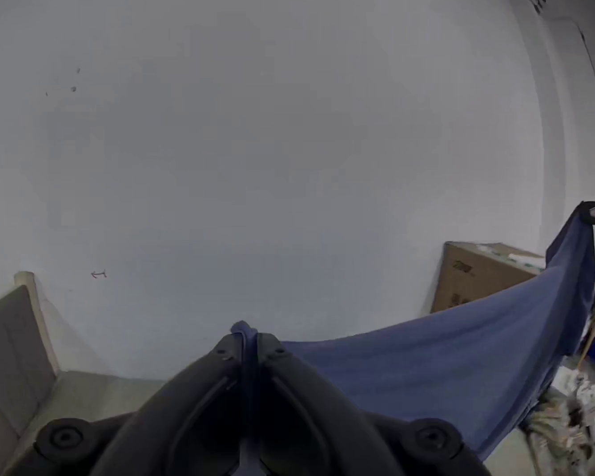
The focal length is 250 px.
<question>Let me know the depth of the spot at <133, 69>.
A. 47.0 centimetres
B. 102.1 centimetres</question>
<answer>A. 47.0 centimetres</answer>
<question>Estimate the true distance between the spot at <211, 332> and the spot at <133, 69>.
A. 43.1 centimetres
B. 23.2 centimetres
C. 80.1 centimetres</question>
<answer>C. 80.1 centimetres</answer>
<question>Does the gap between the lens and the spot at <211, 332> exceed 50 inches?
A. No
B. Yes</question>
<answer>A. No</answer>
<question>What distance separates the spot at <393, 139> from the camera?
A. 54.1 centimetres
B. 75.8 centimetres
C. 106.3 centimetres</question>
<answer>B. 75.8 centimetres</answer>
